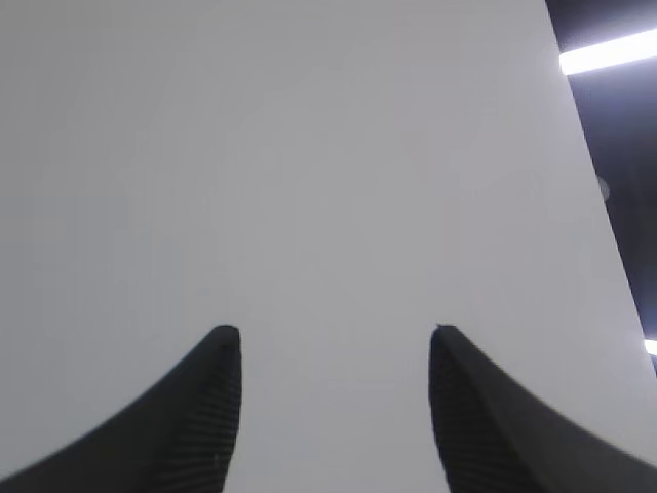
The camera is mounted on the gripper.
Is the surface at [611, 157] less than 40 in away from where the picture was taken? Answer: No
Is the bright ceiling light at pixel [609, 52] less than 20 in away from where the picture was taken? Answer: No
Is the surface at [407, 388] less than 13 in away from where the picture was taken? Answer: No
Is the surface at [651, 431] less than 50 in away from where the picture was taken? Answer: Yes
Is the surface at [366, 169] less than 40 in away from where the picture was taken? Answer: Yes
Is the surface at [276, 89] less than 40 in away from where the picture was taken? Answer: Yes
